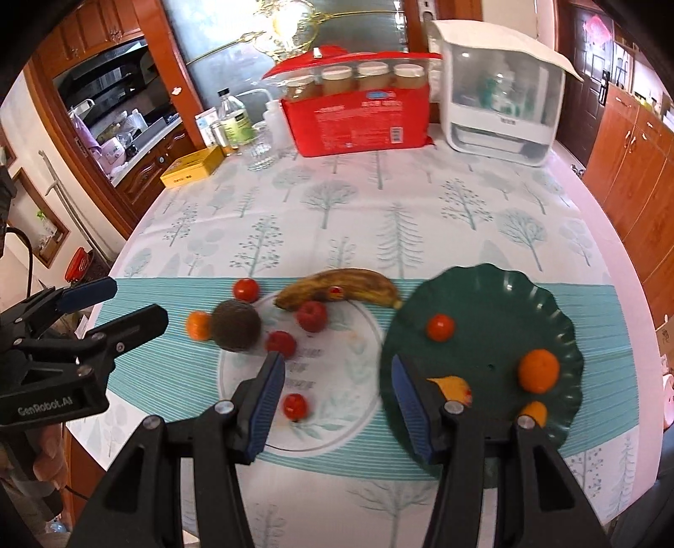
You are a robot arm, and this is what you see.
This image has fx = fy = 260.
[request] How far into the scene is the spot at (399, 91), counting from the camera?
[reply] 358 millimetres.
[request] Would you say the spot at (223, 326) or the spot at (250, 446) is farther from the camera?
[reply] The spot at (223, 326).
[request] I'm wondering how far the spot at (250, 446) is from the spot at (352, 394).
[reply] 197 millimetres.
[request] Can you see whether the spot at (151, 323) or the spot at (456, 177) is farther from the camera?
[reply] The spot at (456, 177).
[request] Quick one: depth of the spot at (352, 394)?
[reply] 250 millimetres.
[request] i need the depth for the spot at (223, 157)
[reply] 612 millimetres.
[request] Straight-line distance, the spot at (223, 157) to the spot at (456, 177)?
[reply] 608 millimetres.
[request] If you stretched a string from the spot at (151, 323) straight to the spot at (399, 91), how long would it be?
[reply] 502 millimetres.
